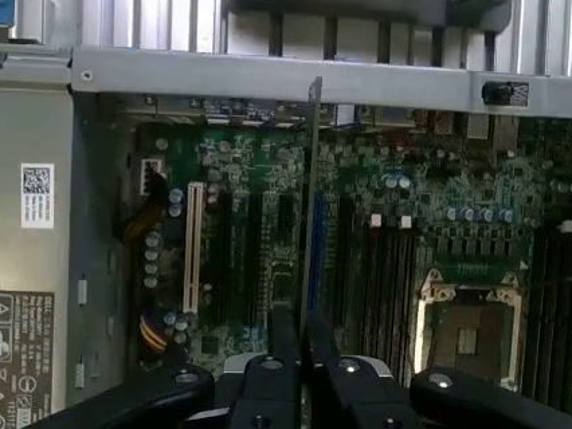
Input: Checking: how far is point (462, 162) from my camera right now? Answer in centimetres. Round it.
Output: 38 cm
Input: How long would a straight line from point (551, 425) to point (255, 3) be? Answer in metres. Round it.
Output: 0.32 m
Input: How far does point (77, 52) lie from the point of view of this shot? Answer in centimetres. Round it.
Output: 19 cm
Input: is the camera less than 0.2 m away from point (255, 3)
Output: no
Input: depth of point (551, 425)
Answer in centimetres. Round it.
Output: 9 cm
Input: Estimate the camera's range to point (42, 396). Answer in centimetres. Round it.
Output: 21 cm
